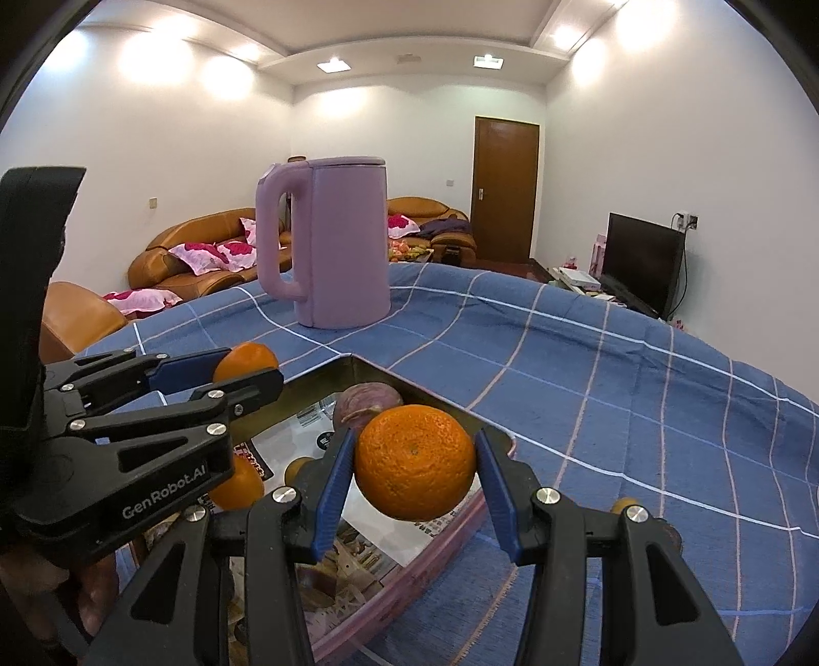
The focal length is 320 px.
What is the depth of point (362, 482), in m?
0.102
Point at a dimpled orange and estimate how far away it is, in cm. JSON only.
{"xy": [414, 461], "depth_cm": 10.0}
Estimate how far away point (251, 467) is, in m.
0.158
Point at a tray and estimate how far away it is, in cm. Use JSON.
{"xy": [435, 553], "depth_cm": 11.0}
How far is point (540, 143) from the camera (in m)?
3.265
